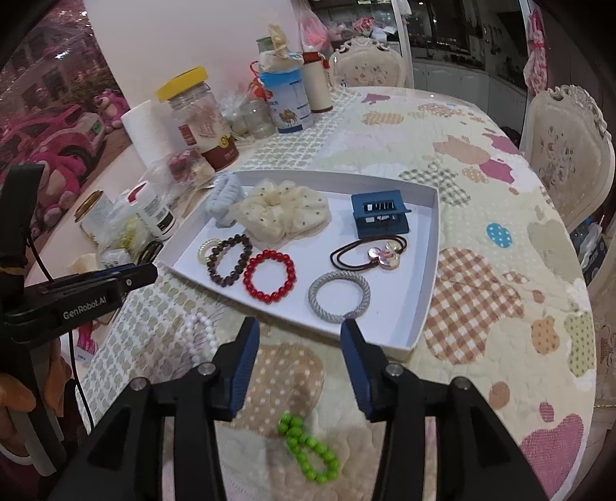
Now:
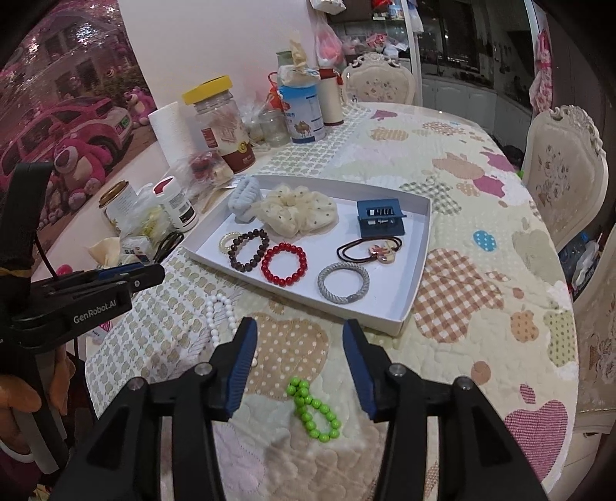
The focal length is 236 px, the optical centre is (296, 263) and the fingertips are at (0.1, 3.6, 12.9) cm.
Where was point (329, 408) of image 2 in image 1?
[327, 447]
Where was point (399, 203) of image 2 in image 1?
[400, 195]
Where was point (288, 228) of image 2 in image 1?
[272, 232]
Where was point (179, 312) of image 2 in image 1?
[159, 334]
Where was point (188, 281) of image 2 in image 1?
[168, 298]
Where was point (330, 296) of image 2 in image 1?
[324, 314]
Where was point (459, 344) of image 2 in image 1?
[476, 364]
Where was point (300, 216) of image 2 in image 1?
[285, 217]
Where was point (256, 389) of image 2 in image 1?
[244, 424]
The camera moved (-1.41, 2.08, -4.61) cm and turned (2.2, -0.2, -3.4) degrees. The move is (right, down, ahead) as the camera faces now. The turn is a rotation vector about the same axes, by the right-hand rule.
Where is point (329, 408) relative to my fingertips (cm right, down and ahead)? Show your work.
Match in image 1: (327, 447)
Lens distortion: too large to triangulate
Estimated depth ~ 18.8 cm
Right of the camera ~ 3.1 cm
Down from the camera ~ 13.4 cm
From the fingertips = (right, down, depth) - fingertips = (3.1, 13.4, 18.8) - (0.1, 3.6, 12.9) = (3.0, 9.8, 5.9) cm
Would closing now pinch that exact spot? no
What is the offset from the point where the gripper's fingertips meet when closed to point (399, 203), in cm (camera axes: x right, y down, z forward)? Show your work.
Match in image 1: (400, 195)
Lens distortion: too large to triangulate
Estimated depth ~ 30.6 cm
Right of the camera ~ 14.6 cm
Down from the camera ~ -8.6 cm
From the fingertips = (right, down, depth) - fingertips = (14.6, -8.6, 30.6) - (0.1, 3.6, 12.9) = (14.5, -12.2, 17.7) cm
Would closing now pinch that exact spot? no
